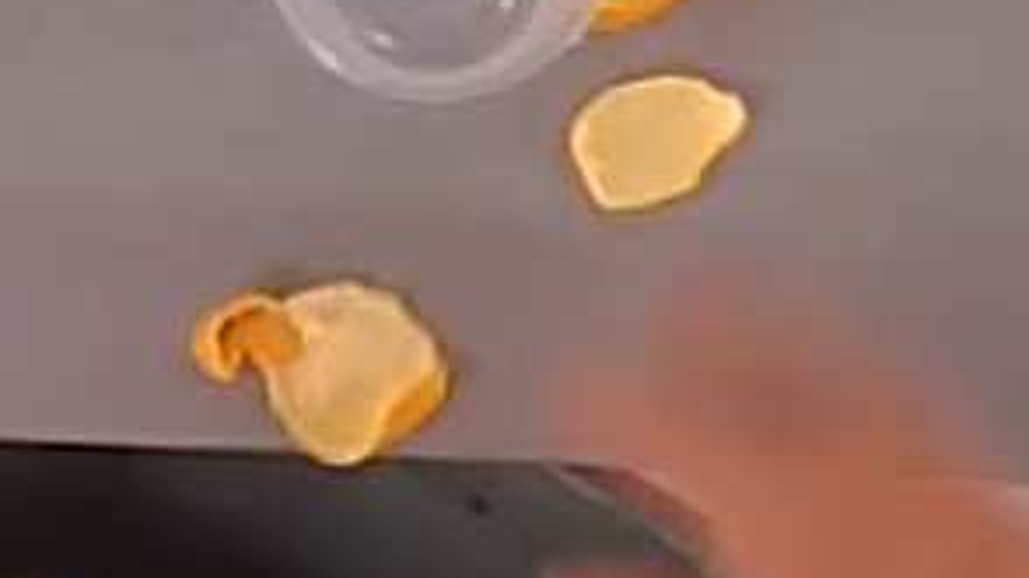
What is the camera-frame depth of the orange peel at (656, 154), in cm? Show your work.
Edge pixels: (565, 139), (743, 139)
Physical size parallel to the image plane ≈ 4.2 cm
Apparent size = 743 − 565 = 178 px
Focal length ≈ 2330 px
Depth = focal length × physical size / apparent size = 2330 × 4.2 / 178 = 55.0 cm
